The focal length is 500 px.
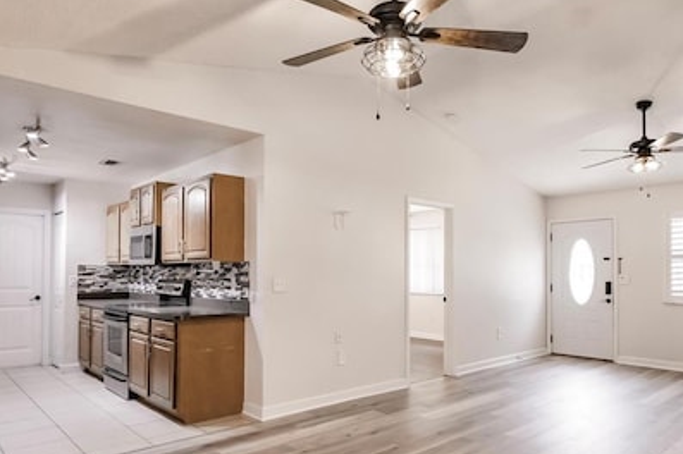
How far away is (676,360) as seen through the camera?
6.15 m

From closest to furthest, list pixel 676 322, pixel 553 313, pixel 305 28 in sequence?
pixel 305 28, pixel 676 322, pixel 553 313

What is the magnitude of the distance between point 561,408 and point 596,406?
36 cm

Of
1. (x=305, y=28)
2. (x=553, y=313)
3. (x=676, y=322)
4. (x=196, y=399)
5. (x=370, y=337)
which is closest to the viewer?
(x=305, y=28)

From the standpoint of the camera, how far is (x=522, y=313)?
6.96 meters

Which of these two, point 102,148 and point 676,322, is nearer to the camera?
point 102,148

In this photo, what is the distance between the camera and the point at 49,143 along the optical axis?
4916mm

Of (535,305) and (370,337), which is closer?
(370,337)

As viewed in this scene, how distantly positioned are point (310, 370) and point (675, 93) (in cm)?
402

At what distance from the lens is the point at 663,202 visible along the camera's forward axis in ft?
21.2

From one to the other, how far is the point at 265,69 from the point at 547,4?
7.37ft

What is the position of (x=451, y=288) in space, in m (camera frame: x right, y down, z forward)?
(1.33, 0.74, 5.94)

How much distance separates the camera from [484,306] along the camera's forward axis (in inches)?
249

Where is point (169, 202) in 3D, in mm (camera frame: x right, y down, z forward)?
(-1723, -234, 5262)

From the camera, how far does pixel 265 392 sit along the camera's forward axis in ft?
13.8

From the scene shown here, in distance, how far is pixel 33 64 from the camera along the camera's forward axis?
11.0 ft

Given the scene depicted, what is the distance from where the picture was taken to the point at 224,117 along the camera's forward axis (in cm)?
422

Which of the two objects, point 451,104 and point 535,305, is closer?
point 451,104

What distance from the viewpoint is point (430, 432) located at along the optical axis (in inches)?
150

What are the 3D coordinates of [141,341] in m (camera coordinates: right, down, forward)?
(-1.81, 1.06, 4.66)

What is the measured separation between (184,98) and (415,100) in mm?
2355

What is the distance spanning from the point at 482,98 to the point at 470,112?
37 centimetres

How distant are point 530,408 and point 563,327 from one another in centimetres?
329
